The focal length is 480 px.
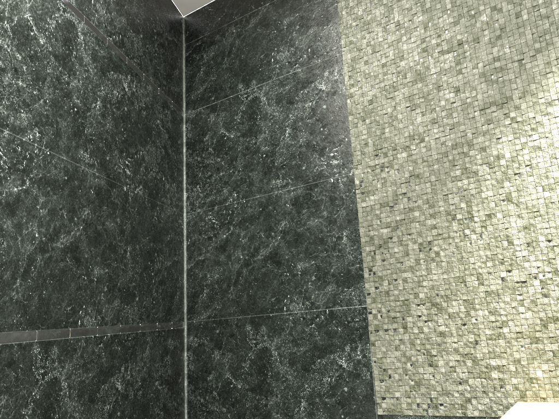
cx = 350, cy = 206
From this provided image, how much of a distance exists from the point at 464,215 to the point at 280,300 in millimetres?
901

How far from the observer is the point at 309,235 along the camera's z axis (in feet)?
6.82

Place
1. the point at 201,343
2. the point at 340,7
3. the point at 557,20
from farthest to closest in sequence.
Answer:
the point at 201,343
the point at 340,7
the point at 557,20

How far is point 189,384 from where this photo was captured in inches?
91.0

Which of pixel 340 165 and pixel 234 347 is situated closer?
pixel 340 165

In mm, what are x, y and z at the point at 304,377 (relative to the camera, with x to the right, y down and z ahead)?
(-195, 715, 1983)

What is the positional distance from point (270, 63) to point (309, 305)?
3.91ft

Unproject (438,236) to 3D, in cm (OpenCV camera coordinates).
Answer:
(33, 11, 177)

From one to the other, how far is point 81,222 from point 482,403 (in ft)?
4.89

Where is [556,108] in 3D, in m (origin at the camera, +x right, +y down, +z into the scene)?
(0.70, -0.33, 1.62)

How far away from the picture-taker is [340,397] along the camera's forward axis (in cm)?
188

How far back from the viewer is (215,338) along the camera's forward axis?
2.27m

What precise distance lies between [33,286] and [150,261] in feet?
2.35

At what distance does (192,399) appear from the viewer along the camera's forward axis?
7.50 ft

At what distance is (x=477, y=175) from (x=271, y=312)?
108 cm

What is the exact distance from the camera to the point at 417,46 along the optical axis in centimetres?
194

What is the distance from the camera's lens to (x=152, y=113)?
224cm

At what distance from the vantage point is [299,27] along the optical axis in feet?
7.49

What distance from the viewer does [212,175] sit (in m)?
2.44

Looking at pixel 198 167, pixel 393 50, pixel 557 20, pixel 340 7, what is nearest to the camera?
pixel 557 20

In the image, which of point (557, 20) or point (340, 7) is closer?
point (557, 20)

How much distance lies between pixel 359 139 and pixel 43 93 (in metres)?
1.13

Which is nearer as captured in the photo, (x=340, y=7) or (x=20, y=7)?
(x=20, y=7)
